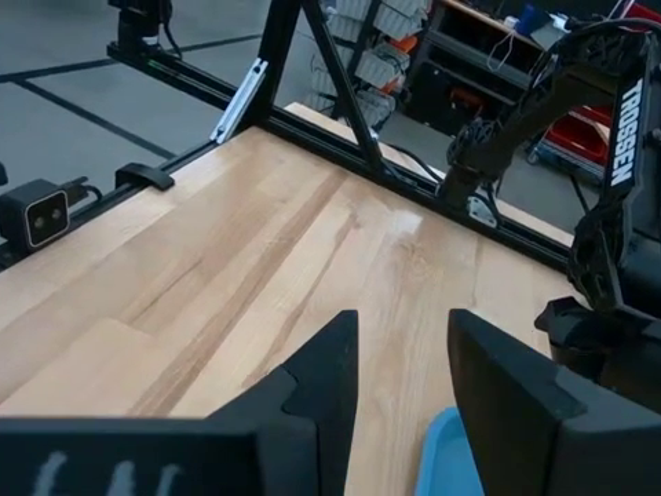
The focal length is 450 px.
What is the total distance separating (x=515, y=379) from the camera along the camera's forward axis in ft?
0.22

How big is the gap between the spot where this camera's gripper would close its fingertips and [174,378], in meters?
0.28

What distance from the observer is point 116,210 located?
473mm

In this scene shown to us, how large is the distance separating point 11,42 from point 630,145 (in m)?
2.94

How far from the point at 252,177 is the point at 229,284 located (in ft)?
0.72

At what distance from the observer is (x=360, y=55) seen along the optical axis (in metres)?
2.55

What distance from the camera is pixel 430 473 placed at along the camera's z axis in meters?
0.33

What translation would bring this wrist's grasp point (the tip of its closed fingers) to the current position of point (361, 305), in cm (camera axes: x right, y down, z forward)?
(1.7, 4.2, 37.5)

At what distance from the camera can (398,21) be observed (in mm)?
2361

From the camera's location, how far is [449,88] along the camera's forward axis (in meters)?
3.50

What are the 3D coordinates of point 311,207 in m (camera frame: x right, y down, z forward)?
(-0.024, -0.055, 0.608)

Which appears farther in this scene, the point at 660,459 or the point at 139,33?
the point at 139,33

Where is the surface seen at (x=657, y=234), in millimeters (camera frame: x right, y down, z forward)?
(214, -9, 277)

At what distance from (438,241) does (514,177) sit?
3230 millimetres

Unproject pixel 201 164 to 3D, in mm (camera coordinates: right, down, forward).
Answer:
(-168, -109, 598)

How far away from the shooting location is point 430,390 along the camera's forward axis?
16.55 inches

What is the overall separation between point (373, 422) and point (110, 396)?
0.663 ft

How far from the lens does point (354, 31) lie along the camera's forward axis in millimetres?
2453

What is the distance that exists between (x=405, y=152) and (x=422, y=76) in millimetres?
2980

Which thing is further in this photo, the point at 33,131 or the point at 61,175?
the point at 33,131

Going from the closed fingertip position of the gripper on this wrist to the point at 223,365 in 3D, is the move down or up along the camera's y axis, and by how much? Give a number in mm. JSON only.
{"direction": "down", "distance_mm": 76}

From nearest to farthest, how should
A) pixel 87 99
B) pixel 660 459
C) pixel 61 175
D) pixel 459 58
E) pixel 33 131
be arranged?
pixel 660 459 → pixel 61 175 → pixel 33 131 → pixel 87 99 → pixel 459 58

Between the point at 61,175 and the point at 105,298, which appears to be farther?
the point at 61,175

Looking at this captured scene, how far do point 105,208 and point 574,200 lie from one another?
389.0cm

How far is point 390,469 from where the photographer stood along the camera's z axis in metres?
0.34

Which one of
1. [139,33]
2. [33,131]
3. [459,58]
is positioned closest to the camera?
[139,33]

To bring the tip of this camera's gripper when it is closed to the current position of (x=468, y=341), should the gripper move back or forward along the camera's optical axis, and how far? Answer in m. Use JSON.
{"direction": "back", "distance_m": 0.021}
